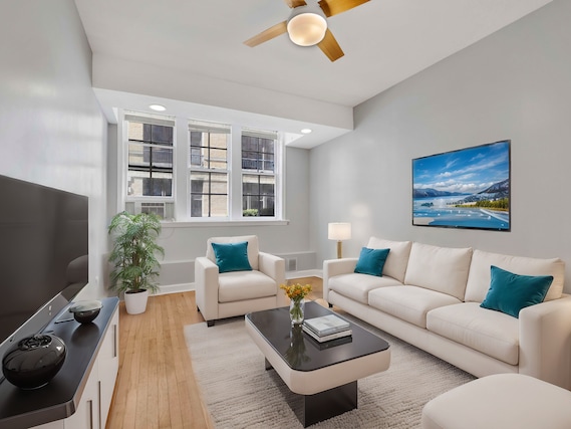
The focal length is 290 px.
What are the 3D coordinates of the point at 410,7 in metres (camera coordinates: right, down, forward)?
(1.05, -1.74, 2.45)

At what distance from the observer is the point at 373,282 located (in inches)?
125

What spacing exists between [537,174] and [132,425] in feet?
11.6

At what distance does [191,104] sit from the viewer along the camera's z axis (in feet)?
11.9

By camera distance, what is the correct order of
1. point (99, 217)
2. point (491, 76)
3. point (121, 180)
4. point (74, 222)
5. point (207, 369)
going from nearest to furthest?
point (74, 222) < point (207, 369) < point (491, 76) < point (99, 217) < point (121, 180)

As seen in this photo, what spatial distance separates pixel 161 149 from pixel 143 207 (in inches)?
37.8

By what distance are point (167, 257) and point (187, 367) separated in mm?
2454

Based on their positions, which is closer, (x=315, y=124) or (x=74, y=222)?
(x=74, y=222)

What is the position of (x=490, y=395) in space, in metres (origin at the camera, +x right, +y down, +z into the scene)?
(0.93, 0.82, 1.33)

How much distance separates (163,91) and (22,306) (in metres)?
2.89

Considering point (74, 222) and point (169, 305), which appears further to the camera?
point (169, 305)

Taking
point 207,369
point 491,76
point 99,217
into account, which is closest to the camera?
point 207,369

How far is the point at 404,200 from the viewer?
379 centimetres

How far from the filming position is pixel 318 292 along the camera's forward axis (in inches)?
179

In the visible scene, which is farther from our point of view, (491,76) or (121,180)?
(121,180)

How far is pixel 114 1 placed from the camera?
2.43 meters

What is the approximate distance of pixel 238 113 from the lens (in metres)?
3.93

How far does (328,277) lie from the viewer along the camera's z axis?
12.0ft

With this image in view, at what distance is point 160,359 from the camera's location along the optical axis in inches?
99.0

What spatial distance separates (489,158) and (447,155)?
0.46 meters

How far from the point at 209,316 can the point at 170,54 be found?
2858mm

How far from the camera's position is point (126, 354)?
259cm

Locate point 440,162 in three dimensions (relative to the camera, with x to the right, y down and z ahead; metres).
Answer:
(1.76, -0.60, 3.32)
